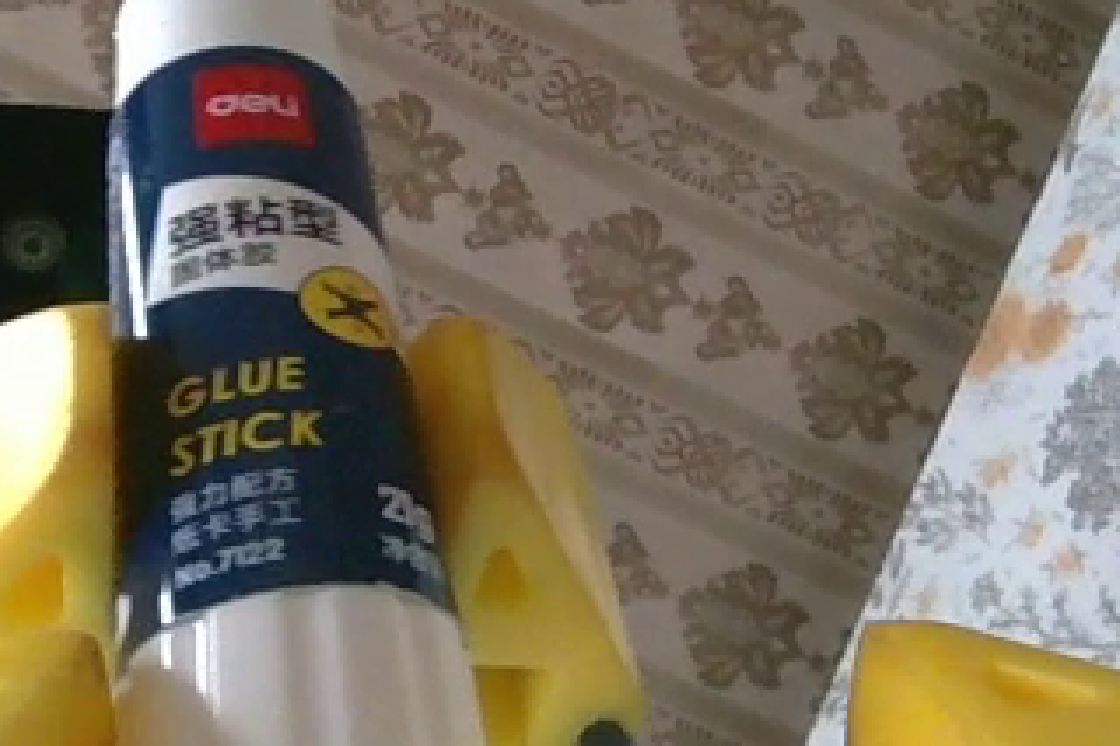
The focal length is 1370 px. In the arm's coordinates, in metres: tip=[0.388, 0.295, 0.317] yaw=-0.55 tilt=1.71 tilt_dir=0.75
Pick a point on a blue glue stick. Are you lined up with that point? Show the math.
Blue glue stick: pixel (253, 387)
Spot straight below the gripper: (482, 695)
Gap right in the picture ≈ 0.010 m, after correcting for the viewing angle (in raw pixels, the point is left of the landing spot)
Gap up in the picture ≈ 0.008 m
Picture right, in the arm's axes = (cos(yaw), sin(yaw)) = (cos(-0.55), sin(-0.55)) = (0.853, -0.523)
Picture up, in the arm's axes = (-sin(yaw), cos(yaw)) = (0.523, 0.853)
Move = gap right · picture right + gap up · picture up = 0.010 · (0.853, -0.523) + 0.008 · (0.523, 0.853) = (0.013, 0.002) m
Goal = tip + move = (0.388, 0.295) + (0.013, 0.002) = (0.401, 0.297) m
Distance to move = √(0.013² + 0.002²) = 0.013 m
Lined up (within 0.02 m)? 0.013 < 0.02, so yes
